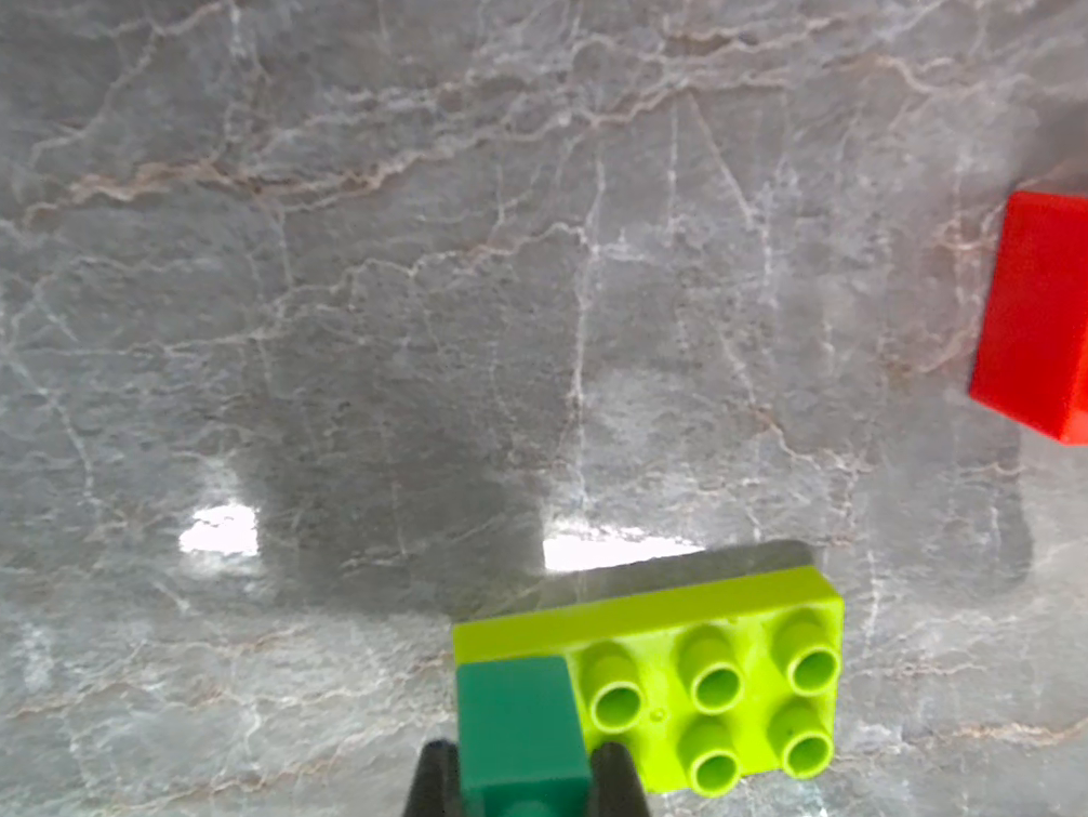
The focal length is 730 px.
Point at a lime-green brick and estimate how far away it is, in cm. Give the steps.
Location: (702, 671)
Opposite edges: (643, 594), (675, 790)
Size in pixels = √((675 - 643)² + (790 - 594)²) = 199 px
Actual size ≈ 3.0 cm
Distance = focal length × actual size / size in pixels = 730 × 3.0 / 199 = 11.0 cm
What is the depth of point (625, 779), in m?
0.087
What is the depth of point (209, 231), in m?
0.091
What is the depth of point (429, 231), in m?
0.095
